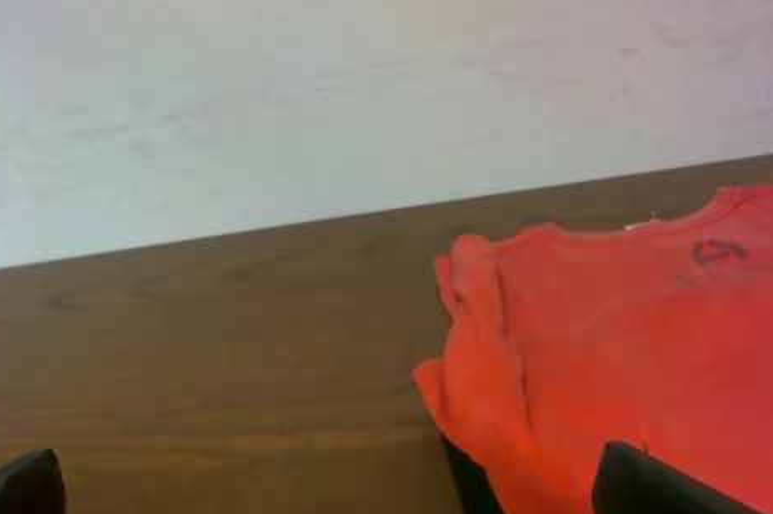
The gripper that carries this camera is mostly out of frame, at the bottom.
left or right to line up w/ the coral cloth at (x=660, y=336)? Should be right.
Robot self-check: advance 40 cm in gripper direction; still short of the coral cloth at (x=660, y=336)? No
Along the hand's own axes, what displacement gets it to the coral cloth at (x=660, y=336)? You'd move 20.7 cm right, 9.2 cm down and 22.3 cm forward.
